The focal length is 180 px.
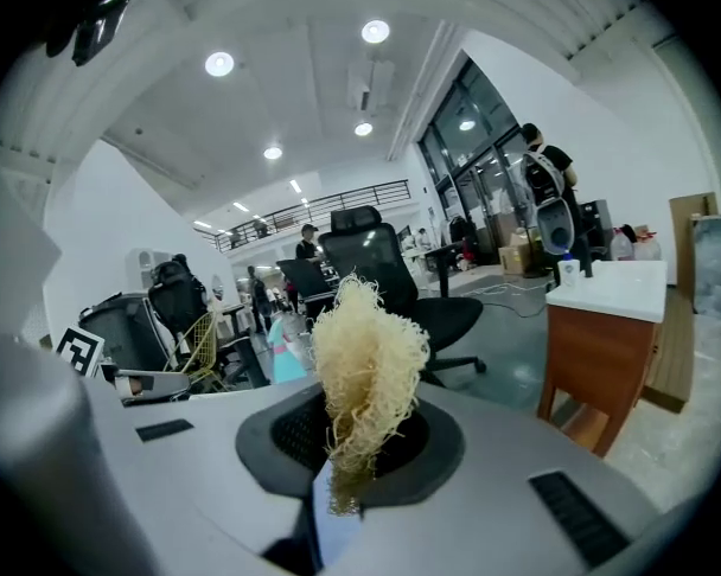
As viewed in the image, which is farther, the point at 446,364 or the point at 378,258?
the point at 378,258

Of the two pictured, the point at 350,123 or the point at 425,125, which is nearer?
the point at 425,125

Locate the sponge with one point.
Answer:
(365, 351)

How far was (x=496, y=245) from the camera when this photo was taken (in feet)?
10.749

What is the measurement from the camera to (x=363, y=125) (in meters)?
3.924

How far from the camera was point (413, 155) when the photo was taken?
457.7 centimetres

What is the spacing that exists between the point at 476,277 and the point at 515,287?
1065mm

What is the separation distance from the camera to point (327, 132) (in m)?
4.336

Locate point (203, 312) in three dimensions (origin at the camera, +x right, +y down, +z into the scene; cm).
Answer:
(-107.7, 17.1, 98.8)

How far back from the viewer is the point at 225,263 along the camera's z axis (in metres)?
3.850

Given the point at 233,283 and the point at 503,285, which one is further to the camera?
the point at 233,283

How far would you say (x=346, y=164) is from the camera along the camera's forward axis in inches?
211.73

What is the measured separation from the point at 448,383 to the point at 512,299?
140.0cm

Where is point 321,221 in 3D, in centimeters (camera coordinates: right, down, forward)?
(-122.6, -213.7, 541.9)

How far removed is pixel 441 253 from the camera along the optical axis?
2.827ft

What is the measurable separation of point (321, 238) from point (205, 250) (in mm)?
3833

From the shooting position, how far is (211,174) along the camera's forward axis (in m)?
4.278

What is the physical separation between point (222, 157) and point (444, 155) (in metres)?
6.428
